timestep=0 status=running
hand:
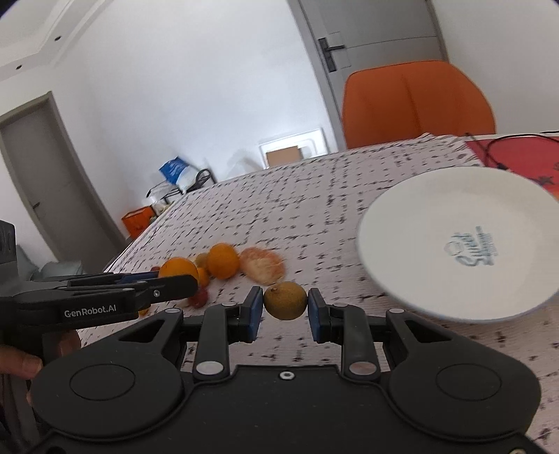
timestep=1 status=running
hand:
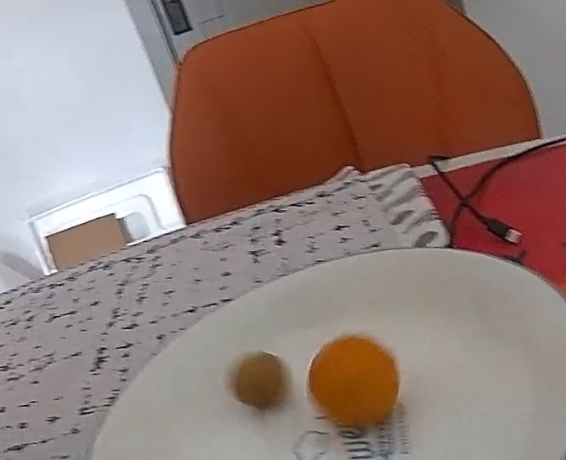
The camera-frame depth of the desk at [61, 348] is 16 in.
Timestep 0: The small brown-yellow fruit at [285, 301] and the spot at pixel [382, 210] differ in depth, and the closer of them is the small brown-yellow fruit at [285, 301].
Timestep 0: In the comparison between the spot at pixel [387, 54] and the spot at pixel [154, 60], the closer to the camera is the spot at pixel [387, 54].
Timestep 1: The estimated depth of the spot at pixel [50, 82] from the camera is 66 in.
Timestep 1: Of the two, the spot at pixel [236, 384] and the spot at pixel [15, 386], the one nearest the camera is the spot at pixel [236, 384].
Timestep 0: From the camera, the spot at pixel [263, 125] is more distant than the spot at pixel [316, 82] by 10 in.
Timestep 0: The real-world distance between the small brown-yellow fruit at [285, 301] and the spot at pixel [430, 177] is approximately 9 in.
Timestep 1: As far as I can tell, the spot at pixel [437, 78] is 31 in from the camera.
